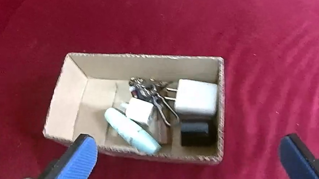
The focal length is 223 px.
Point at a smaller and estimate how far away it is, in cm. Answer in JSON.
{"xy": [140, 109], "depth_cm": 27.5}
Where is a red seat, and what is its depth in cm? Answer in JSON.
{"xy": [284, 45], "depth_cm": 33.5}
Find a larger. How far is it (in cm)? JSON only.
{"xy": [195, 98], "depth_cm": 27.2}
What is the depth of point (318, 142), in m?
0.26
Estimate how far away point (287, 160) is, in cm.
9.8
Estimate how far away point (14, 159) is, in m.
0.26
